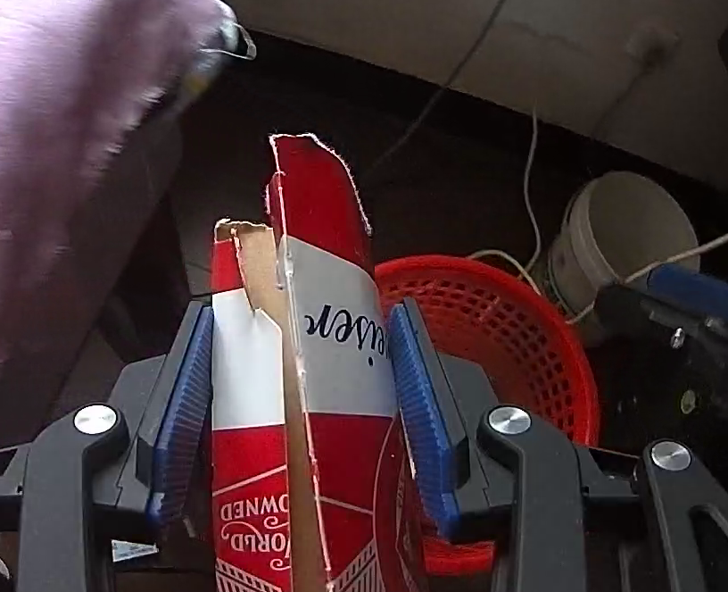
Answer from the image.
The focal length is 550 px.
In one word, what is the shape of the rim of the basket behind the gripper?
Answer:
Round
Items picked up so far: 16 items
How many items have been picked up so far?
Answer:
So far, 16 items have been picked up.
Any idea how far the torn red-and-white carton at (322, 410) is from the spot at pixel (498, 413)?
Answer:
They're about 3.0 centimetres apart.
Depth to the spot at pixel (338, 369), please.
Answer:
10.2 centimetres or so.
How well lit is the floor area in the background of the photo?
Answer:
The floor area in the background is dimly lit and appears very dark.
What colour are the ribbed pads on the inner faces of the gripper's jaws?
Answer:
The ribbed pads are blue.
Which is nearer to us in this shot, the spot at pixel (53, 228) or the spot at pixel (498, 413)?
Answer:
The closer one is the spot at pixel (498, 413).
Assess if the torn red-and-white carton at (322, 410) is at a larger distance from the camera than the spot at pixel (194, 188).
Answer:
nope
